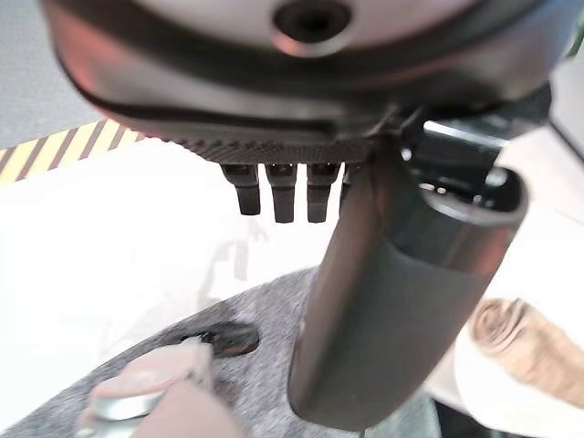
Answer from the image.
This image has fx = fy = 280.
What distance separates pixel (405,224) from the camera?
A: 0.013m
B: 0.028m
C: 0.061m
C

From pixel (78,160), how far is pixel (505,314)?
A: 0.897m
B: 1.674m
A

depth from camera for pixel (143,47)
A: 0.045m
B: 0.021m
A

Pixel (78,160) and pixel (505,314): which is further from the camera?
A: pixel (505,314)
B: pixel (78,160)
B

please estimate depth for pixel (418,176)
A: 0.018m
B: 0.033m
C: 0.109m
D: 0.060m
D

